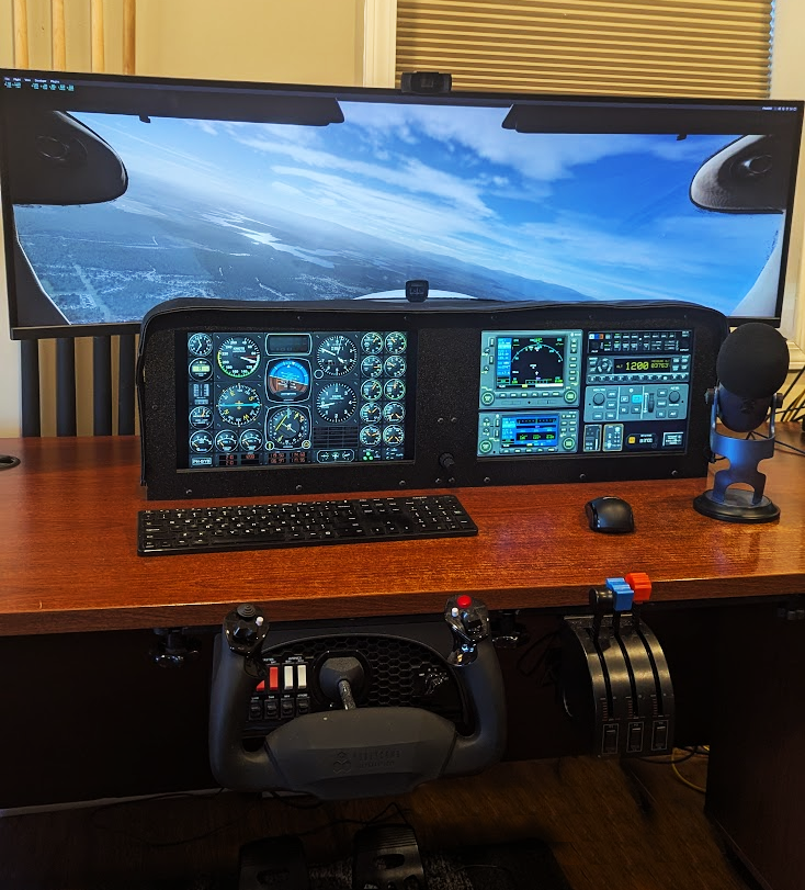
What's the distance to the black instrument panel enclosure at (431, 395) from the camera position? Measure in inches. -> About 85.0in from the camera.
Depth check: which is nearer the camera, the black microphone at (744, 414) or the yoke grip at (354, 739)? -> Going with the yoke grip.
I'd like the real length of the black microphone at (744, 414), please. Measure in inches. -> I'd say 10.9in.
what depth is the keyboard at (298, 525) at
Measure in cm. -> The keyboard at (298, 525) sits about 199.0cm away.
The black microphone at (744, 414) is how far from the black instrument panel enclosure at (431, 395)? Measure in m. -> Looks like 0.442m.
